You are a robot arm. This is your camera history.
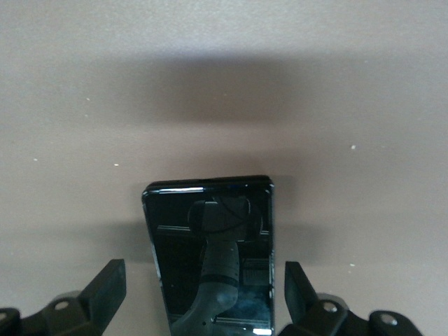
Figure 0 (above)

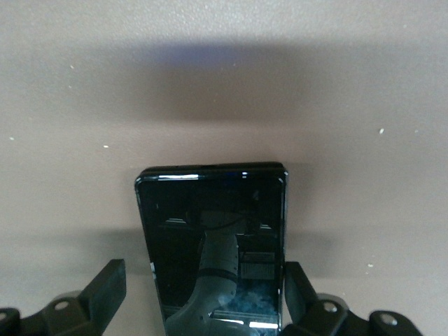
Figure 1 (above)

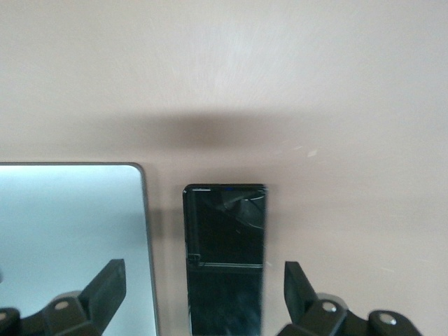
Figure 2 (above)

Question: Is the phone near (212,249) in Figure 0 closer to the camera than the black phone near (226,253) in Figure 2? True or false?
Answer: True

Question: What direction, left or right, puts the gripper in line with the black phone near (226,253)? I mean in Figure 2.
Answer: right

